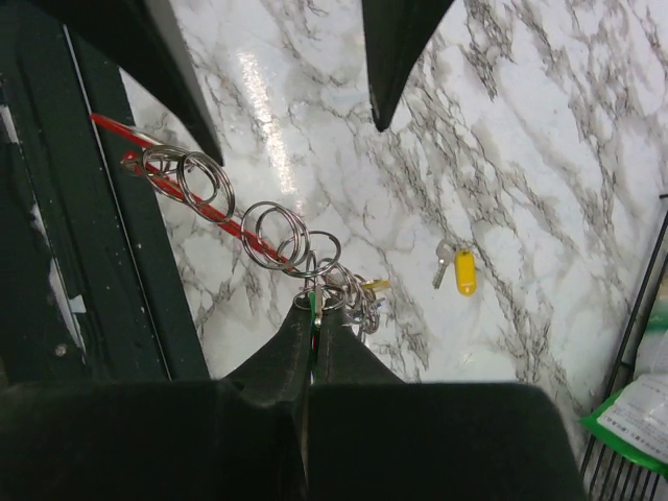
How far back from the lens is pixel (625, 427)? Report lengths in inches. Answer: 15.2 inches
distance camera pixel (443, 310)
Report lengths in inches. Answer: 17.1 inches
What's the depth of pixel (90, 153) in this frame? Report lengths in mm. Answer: 379 millimeters
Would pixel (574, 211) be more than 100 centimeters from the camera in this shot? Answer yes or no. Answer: no
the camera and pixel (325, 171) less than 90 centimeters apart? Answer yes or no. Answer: yes
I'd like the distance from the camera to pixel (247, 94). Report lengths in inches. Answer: 16.1 inches
